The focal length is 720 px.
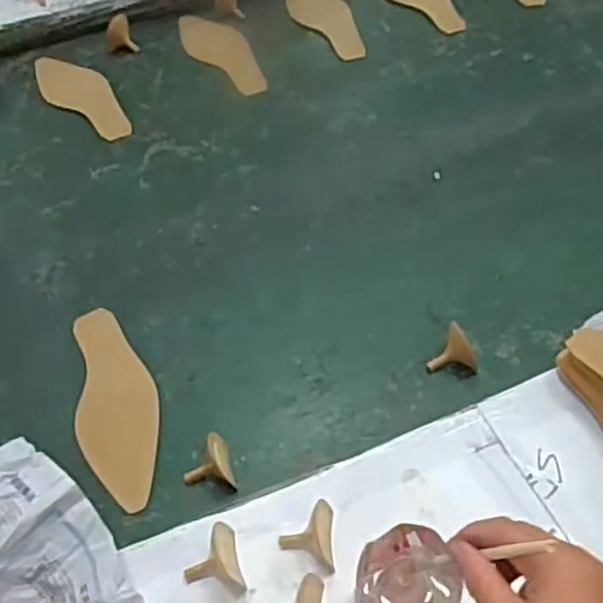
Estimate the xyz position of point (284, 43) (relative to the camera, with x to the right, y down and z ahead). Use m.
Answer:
(-0.026, -0.402, 1.119)

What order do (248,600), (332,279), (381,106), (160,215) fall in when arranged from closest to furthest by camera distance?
(248,600)
(332,279)
(160,215)
(381,106)

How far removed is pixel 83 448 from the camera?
692 millimetres

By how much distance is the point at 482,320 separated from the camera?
2.481 ft

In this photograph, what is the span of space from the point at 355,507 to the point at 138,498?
0.20 metres

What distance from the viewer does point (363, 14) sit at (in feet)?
3.77

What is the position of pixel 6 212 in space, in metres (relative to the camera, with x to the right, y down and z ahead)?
(-0.369, -0.111, 0.912)

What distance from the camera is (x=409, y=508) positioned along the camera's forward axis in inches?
23.23

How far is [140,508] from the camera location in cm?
65.5

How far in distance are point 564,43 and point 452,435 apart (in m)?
0.71

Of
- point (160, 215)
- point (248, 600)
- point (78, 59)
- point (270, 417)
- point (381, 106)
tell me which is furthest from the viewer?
point (78, 59)

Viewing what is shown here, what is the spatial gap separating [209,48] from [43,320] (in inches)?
21.43

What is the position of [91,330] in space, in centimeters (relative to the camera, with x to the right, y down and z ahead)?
(-22.6, 3.1, 78.3)

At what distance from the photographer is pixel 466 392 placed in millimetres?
706

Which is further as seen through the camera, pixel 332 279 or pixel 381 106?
pixel 381 106

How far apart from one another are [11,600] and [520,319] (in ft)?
1.76

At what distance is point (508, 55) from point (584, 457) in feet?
2.21

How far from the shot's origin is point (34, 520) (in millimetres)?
543

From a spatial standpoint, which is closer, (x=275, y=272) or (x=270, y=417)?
(x=270, y=417)

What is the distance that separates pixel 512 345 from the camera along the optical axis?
73.2 cm

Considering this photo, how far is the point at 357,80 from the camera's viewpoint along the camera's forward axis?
3.429 feet

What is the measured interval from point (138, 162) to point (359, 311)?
38.2 centimetres

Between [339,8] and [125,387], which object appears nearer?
[125,387]
